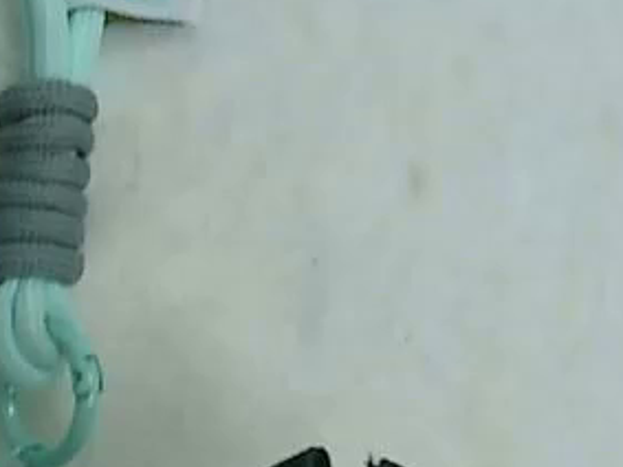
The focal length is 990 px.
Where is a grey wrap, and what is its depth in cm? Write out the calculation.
Pixel: (31, 199)
Opposite edges: (28, 275), (45, 80)
Span in the image = sqrt((45 - 28)^2 + (275 - 80)^2) = 196 px
Actual span: about 3.8 cm
Distance = focal length * actual span / span in the image = 990 * 3.8 / 196 = 19.2 cm
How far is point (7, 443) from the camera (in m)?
0.180
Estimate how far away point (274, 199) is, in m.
0.197
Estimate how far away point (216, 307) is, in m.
0.191
